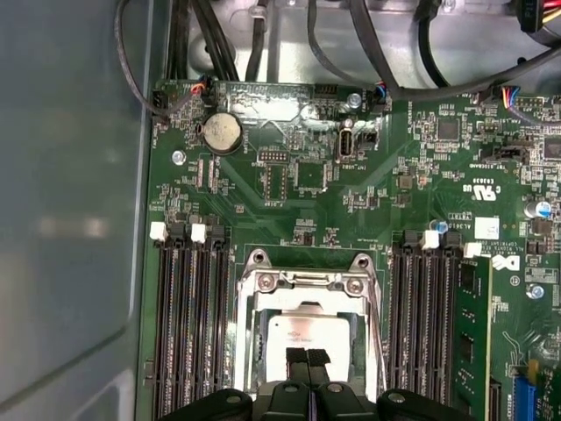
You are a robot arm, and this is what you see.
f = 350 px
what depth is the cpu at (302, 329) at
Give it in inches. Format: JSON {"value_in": 6.9}
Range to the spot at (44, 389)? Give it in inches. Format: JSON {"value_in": 4.6}
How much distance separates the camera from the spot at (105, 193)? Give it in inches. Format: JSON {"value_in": 6.0}
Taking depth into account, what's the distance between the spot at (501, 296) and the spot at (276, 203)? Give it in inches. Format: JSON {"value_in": 5.2}
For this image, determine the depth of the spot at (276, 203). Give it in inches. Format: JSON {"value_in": 7.4}
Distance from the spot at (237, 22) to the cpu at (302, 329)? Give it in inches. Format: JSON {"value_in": 7.2}
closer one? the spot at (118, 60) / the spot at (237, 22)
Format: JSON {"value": "spot at (118, 60)"}
